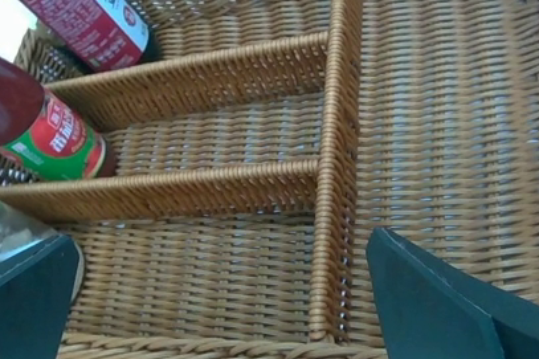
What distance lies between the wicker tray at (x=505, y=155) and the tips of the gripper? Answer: 0.195 metres
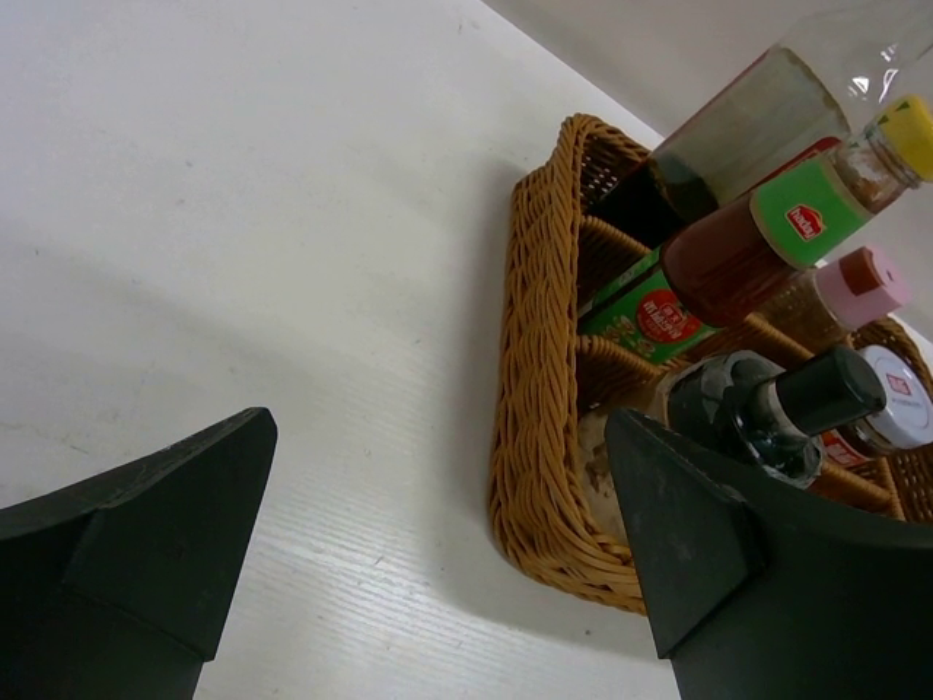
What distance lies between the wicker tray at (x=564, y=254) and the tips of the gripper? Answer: 0.162 metres
